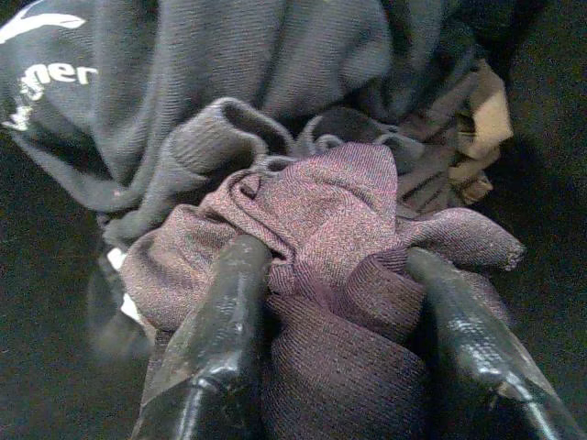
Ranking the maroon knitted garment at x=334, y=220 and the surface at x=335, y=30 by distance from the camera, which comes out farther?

surface at x=335, y=30

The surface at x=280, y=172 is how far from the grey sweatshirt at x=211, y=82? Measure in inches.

1.4

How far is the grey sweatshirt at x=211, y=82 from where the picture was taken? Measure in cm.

10.9

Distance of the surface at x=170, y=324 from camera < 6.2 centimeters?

No.

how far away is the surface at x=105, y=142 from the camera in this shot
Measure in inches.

5.0

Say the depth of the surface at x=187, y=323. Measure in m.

0.066

